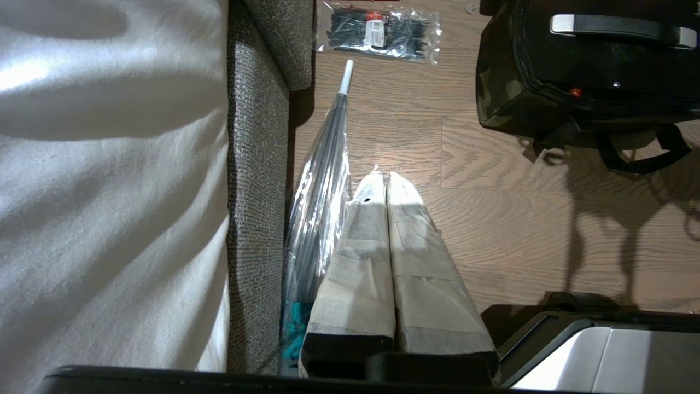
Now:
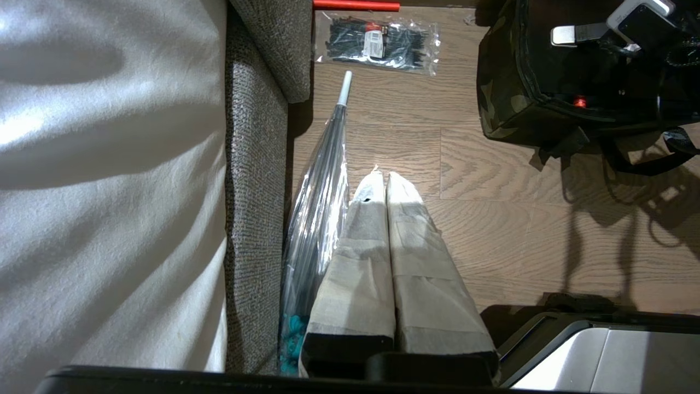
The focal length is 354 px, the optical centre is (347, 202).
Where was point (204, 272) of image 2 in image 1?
[206, 246]
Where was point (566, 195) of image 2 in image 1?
[568, 184]
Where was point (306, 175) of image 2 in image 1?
[307, 164]
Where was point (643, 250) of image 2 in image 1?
[645, 238]
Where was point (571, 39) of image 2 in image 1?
[570, 28]
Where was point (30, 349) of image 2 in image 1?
[37, 297]
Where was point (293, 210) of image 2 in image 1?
[295, 198]
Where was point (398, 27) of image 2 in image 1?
[399, 16]
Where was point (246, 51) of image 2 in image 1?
[248, 32]
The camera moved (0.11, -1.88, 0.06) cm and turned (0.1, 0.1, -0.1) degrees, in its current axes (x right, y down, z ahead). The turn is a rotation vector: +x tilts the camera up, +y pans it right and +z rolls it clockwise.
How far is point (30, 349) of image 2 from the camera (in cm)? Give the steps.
Match in image 1: (37, 297)
Lens distortion: small
With the camera's turn undone = (37, 297) rotated by (-0.1, -0.1, 0.1) degrees = (36, 297)
Shift in y = 297 - 349 = -52 px
Pixels from centre = 297 - 202 = 95 px
Depth = (focal length * move down - pixels from centre * move ahead) / shift = (354 * (-1.88) - 95 * 0.06) / (-52) = (-665.52 - 5.7) / (-52) = -671.22 / (-52) = 12.9 cm
